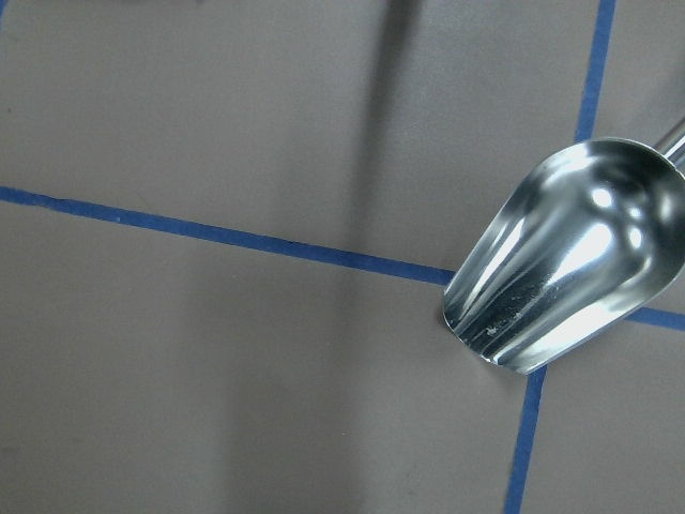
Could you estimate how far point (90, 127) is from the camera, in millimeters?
roughly 337 mm
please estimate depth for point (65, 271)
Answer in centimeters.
roughly 33.6 cm
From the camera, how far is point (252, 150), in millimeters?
roughly 328 mm
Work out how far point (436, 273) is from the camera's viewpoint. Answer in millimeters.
roughly 317 mm
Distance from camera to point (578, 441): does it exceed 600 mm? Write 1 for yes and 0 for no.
0
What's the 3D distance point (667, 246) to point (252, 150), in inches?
roughly 10.0 in
